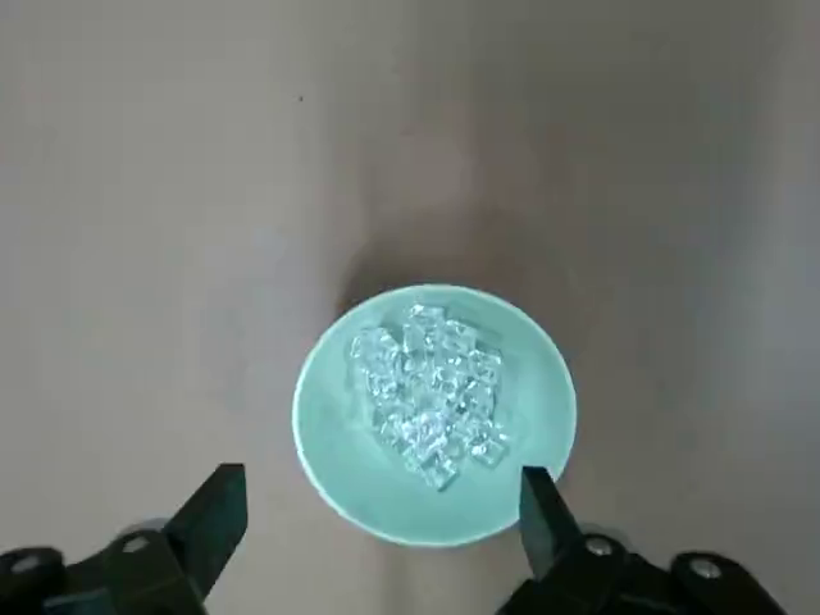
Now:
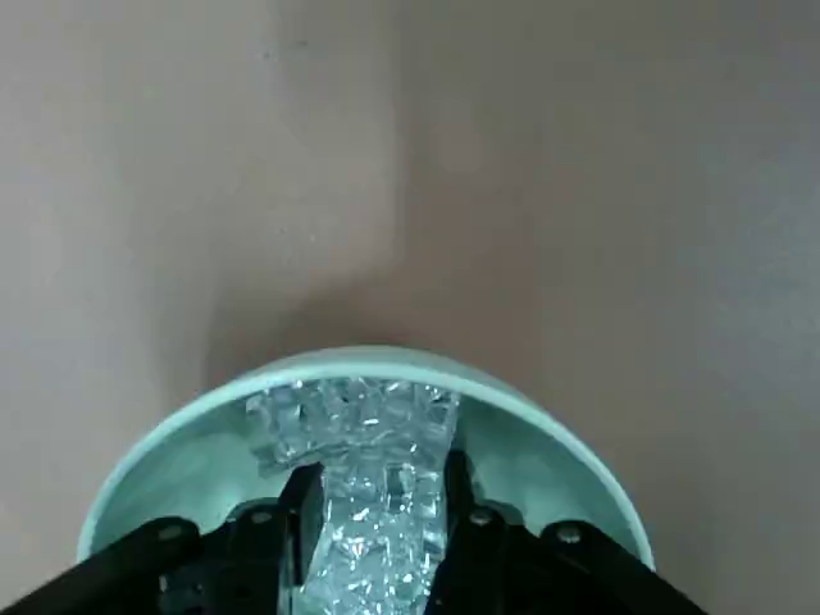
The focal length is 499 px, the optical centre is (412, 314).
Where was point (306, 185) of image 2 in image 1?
[401, 210]
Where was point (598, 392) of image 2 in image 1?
[556, 331]
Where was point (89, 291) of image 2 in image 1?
[277, 263]
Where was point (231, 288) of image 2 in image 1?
[355, 264]
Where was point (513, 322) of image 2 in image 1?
[508, 288]
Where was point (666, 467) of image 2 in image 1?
[596, 378]
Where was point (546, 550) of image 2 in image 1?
on the gripper
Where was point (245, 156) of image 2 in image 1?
[370, 194]
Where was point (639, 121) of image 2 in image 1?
[577, 183]
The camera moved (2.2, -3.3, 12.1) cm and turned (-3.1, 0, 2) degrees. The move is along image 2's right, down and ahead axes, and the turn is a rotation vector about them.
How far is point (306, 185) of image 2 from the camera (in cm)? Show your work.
Match in image 1: (401, 210)
Lens distortion: small
With the camera's turn undone = (401, 210) rotated by (3.1, 0, -2) degrees = (397, 182)
Parallax in x = 397 - 306 = 91 px
Pixels from centre = 397 - 412 = -15 px
Depth = (focal length * move right - pixels from centre * move ahead) / parallax = (499 * 2.2 - (-15) * 12.1) / 91 = (1097.8 - (-181.5)) / 91 = 1279.3 / 91 = 14.1 cm
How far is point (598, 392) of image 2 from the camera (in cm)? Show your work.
Match in image 1: (556, 331)
Lens distortion: small
With the camera's turn undone = (556, 331) rotated by (3.1, 0, -2) degrees = (556, 299)
Parallax in y = 299 - 392 = -93 px
Pixels from centre = 299 - 314 = -15 px
Depth = (focal length * move down - pixels from centre * move ahead) / parallax = (499 * (-3.3) - (-15) * 12.1) / (-93) = (-1646.7 - (-181.5)) / (-93) = -1465.2 / (-93) = 15.8 cm
